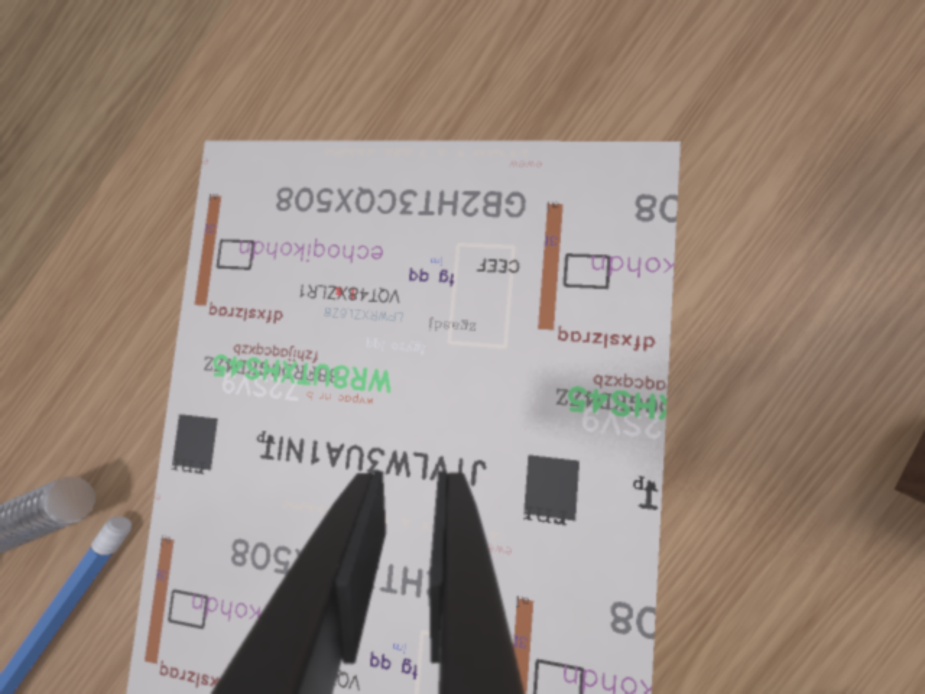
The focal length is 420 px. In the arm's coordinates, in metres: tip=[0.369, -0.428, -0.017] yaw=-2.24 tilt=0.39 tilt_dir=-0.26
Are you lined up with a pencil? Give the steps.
Pencil: at (64, 602)
Spot straight below the gripper: (457, 454)
Error right in the picture: about -0.168 m
Error up in the picture: about -0.064 m
Picture right, in the arm's axes = (cos(yaw), sin(yaw)) = (cos(-2.24), sin(-2.24)) = (-0.620, -0.784)
Picture up, in the arm's axes = (-sin(yaw), cos(yaw)) = (0.784, -0.620)
Move = error right * picture right + error up * picture up = -0.168 * (-0.620, -0.784) + (-0.064) * (0.784, -0.620) = (0.054, 0.171) m
New position = tip + move = (0.369, -0.428) + (0.054, 0.171) = (0.423, -0.257) m
Length of the move = sqrt(0.054^2 + 0.171^2) = 0.179 m
Lined up (within 0.02 m)? 0.179 >= 0.02, so no
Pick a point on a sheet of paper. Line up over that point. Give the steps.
Sheet of paper: at (415, 376)
Spot straight below the gripper: (457, 454)
Error right in the picture: about -0.018 m
Error up in the picture: about 0.031 m
Picture right, in the arm's axes = (cos(yaw), sin(yaw)) = (cos(-2.24), sin(-2.24)) = (-0.620, -0.784)
Picture up, in the arm's axes = (-sin(yaw), cos(yaw)) = (0.784, -0.620)
Move = error right * picture right + error up * picture up = -0.018 * (-0.620, -0.784) + 0.031 * (0.784, -0.620) = (0.035, -0.005) m
New position = tip + move = (0.369, -0.428) + (0.035, -0.005) = (0.404, -0.433) m
Length of the move = sqrt(0.035^2 + (-0.005)^2) = 0.035 m
Lined up before the move (within 0.02 m)? 0.035 >= 0.02, so no
